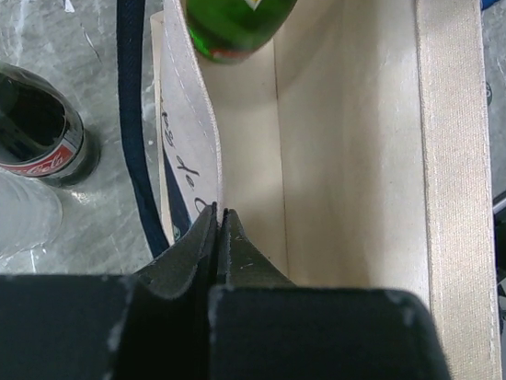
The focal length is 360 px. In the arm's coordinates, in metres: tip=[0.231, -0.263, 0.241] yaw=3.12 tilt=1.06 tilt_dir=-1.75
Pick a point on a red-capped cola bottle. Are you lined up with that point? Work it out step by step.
Red-capped cola bottle: at (22, 129)
Where the gripper would land if it went straight down: (169, 223)
Offset right in the image ≈ -0.094 m
Offset up in the image ≈ 0.044 m
Image right, in the arm's axes = (cos(yaw), sin(yaw)) = (cos(3.12), sin(3.12)) = (-1.000, 0.022)
Image up, in the arm's axes = (-sin(yaw), cos(yaw)) = (-0.022, -1.000)
Move = offset right × image right + offset up × image up = -0.094 × (-1.000, 0.022) + 0.044 × (-0.022, -1.000) = (0.093, -0.046) m
Goal = tip + move = (0.231, -0.263) + (0.093, -0.046) = (0.324, -0.309) m
Length of the move = √(0.093² + (-0.046)²) = 0.104 m
Lined up (within 0.02 m)? 0.104 ≥ 0.02, so no
